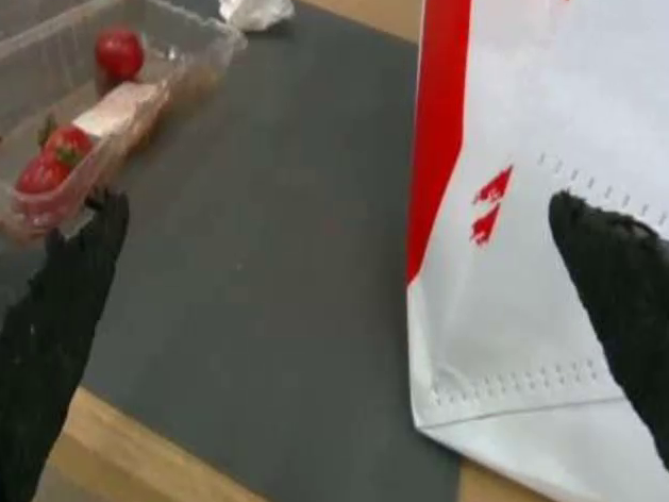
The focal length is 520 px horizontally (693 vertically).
Distance of the tray near column 54, row 103 from the lens?
A: 123.8 cm B: 60.4 cm C: 29.4 cm D: 14.4 cm
C: 29.4 cm
What depth would a depth sensor at the camera report for the spot at column 321, row 34?
A: 86.9 cm B: 45.8 cm C: 24.1 cm D: 164.9 cm
B: 45.8 cm
What's the distance to the spot at column 169, row 227 from the camera position?
A: 38.2 cm B: 25.4 cm
B: 25.4 cm
depth from camera for the spot at column 335, row 44
A: 45.0 cm B: 268.4 cm C: 81.6 cm D: 148.0 cm
A: 45.0 cm
What's the camera depth reading for the spot at column 475, row 307?
A: 19.0 cm B: 34.5 cm
A: 19.0 cm
The spot at column 234, row 101 or the spot at column 219, row 305, farther from camera?
A: the spot at column 219, row 305 B: the spot at column 234, row 101
B: the spot at column 234, row 101
depth of the spot at column 429, row 340
A: 8.0 cm B: 4.9 cm C: 12.9 cm D: 20.9 cm
D: 20.9 cm
